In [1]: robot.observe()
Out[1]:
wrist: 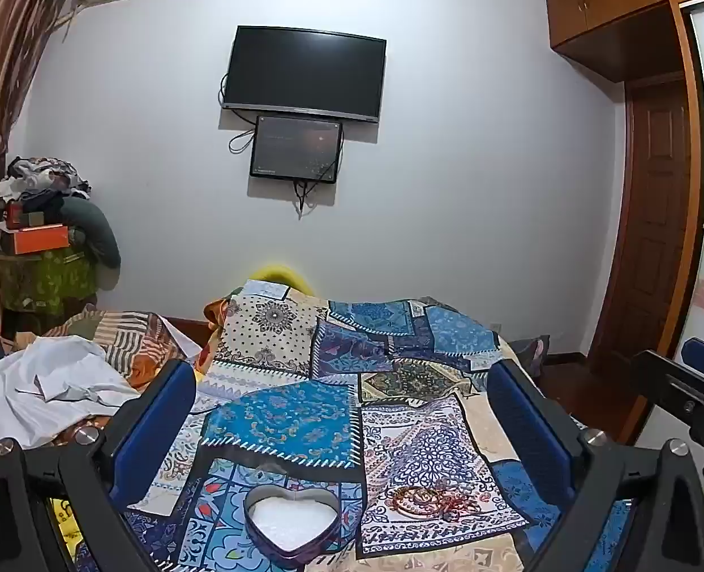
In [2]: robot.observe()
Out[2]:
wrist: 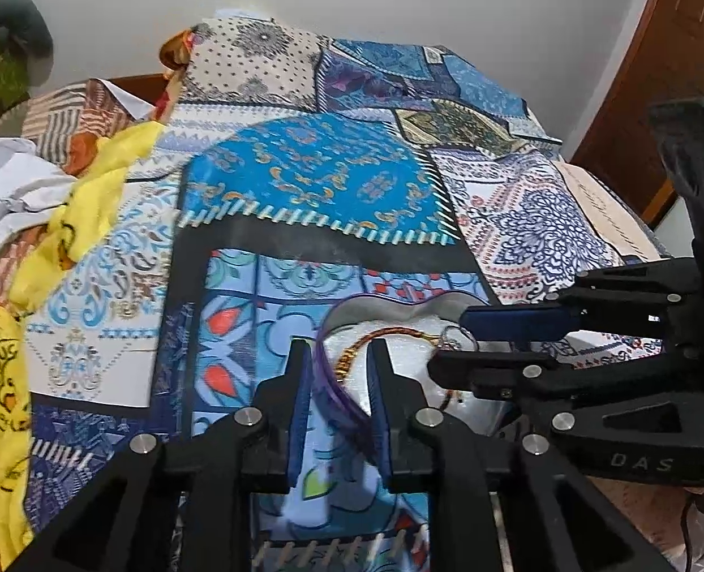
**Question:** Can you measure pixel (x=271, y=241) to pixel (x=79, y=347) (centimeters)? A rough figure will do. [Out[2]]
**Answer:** 15 cm.

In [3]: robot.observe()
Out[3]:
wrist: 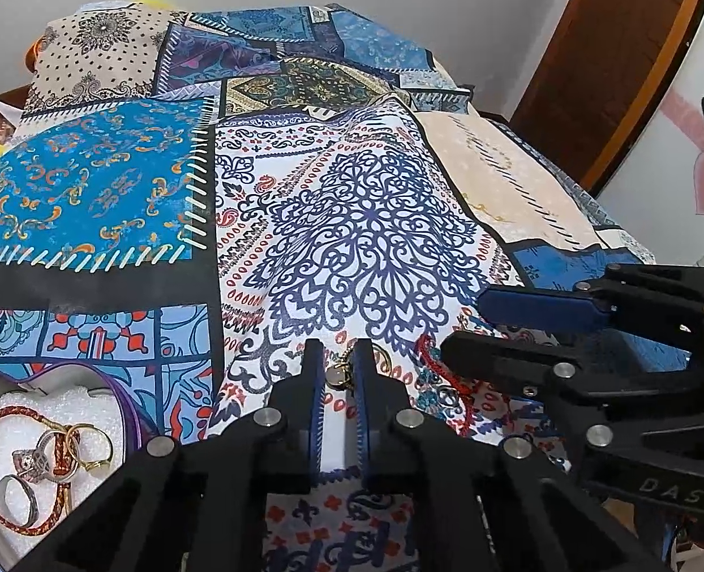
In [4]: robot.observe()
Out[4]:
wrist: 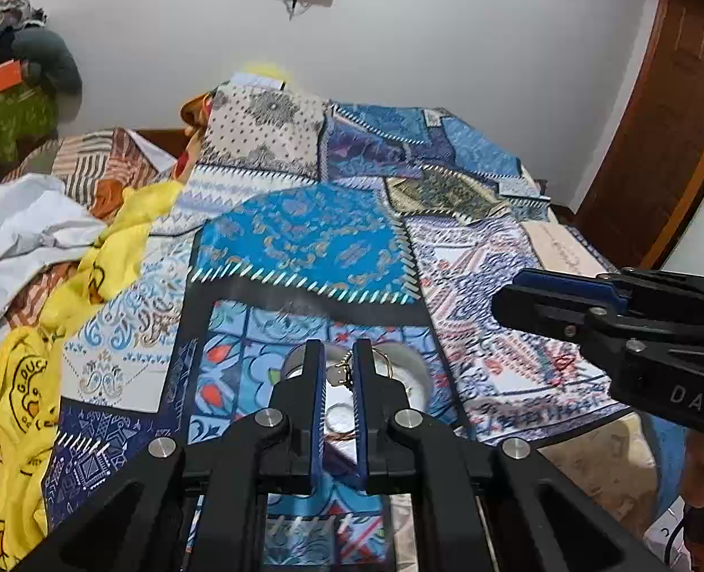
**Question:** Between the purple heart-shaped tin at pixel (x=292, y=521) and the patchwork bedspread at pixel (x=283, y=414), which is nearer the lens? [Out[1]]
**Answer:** The purple heart-shaped tin.

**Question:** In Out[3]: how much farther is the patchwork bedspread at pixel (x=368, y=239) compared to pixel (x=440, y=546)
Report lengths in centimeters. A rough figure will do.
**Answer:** 11 cm.

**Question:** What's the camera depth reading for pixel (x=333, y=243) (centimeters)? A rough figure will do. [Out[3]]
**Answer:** 15 cm.

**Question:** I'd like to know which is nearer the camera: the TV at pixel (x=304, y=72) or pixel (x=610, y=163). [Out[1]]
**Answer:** The TV at pixel (x=304, y=72).

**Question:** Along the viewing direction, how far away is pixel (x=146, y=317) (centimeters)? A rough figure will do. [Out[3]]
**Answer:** 15 cm.

